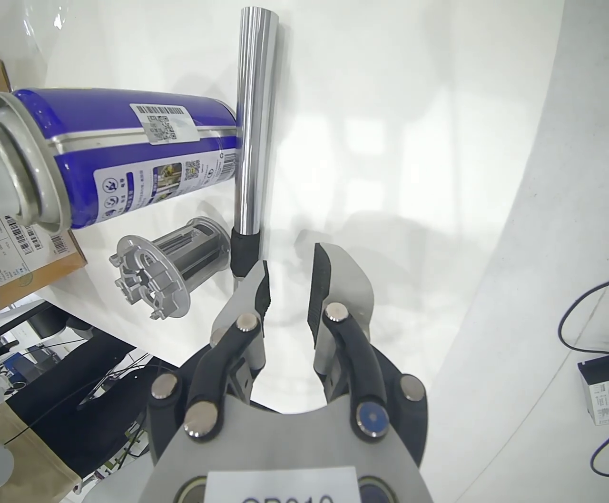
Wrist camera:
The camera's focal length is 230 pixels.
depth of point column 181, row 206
6.8 inches.
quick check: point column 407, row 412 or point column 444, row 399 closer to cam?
Point column 407, row 412.
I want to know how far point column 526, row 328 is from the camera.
25.9 inches.
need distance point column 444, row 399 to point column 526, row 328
16.4 inches.
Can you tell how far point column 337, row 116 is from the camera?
4.0 inches.
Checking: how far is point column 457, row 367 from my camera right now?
31.2 inches.
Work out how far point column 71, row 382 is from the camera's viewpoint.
26.3 inches.
